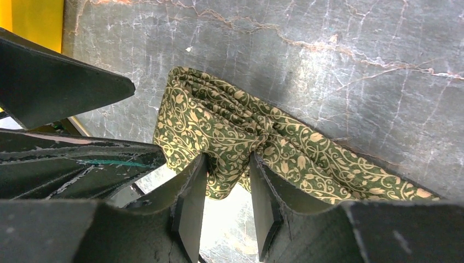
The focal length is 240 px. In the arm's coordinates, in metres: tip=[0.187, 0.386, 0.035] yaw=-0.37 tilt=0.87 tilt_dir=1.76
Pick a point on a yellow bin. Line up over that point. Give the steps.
Yellow bin: at (31, 17)
Spot straight below the gripper: (228, 158)
Offset right in the picture ≈ -0.240 m
Offset up in the picture ≈ 0.117 m
Picture right, in the arm's axes = (cos(yaw), sin(yaw)) = (cos(-0.37), sin(-0.37)) = (0.932, -0.362)
Picture up, in the arm's axes = (-sin(yaw), cos(yaw)) = (0.362, 0.932)
Move = offset right × picture right + offset up × picture up = -0.240 × (0.932, -0.362) + 0.117 × (0.362, 0.932) = (-0.181, 0.196) m
Goal = tip + move = (0.187, 0.386) + (-0.181, 0.196) = (0.006, 0.582) m
Length of the move = √((-0.181)² + 0.196²) = 0.267 m
Lined up before the move (within 0.02 m)? 0.267 ≥ 0.02, so no
